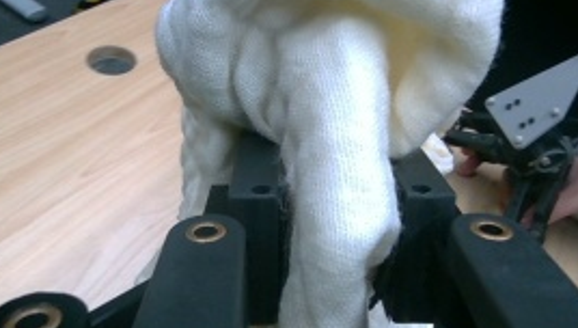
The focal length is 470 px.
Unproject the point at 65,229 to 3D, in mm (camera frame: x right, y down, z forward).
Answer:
(-168, 50, 351)

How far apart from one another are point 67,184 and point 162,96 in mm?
137

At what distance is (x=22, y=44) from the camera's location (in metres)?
0.476

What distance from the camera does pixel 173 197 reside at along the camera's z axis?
1.290ft

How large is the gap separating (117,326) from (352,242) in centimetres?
3.8

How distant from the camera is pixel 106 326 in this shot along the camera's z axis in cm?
6.6

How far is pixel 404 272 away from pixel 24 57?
490 mm

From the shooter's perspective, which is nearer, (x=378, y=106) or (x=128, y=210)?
(x=378, y=106)

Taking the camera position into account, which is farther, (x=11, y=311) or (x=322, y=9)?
(x=322, y=9)

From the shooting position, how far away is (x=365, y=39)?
0.086 meters

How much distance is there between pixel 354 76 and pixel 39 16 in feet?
5.722

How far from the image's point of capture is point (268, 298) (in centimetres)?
8.7

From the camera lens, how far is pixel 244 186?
85 millimetres

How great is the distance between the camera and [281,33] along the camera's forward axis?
0.092 metres

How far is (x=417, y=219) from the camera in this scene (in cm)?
8.3

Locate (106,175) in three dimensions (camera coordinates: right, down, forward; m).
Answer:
(-0.153, 0.010, 0.392)

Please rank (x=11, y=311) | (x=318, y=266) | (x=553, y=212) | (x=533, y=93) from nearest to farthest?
(x=11, y=311) → (x=318, y=266) → (x=533, y=93) → (x=553, y=212)

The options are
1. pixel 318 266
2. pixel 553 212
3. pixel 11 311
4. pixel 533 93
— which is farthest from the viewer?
pixel 553 212

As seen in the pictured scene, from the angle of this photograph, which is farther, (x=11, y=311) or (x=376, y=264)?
(x=376, y=264)

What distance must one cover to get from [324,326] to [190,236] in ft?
0.094

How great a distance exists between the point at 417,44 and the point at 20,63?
0.475 meters

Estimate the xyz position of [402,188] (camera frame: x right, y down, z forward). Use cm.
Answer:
(2.1, 0.5, 8.5)

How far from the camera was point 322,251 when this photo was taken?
0.079 meters
